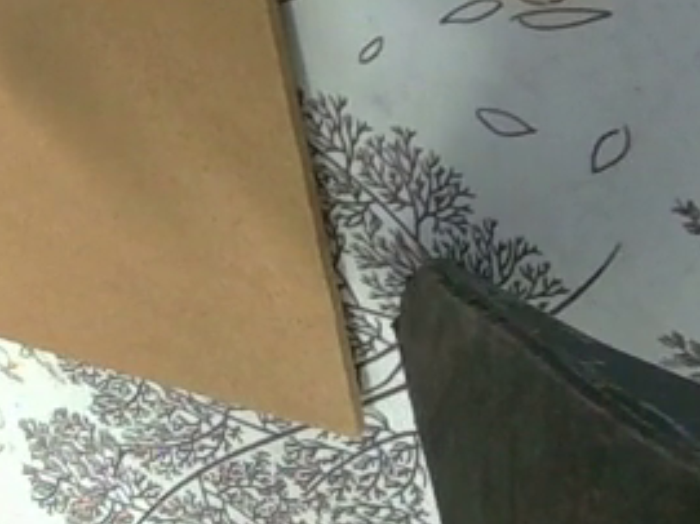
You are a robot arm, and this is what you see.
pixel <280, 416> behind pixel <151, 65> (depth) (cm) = 3.1
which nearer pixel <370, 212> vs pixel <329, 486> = pixel <370, 212>
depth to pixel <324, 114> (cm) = 15.3
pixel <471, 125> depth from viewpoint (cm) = 14.3
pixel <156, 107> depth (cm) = 16.3
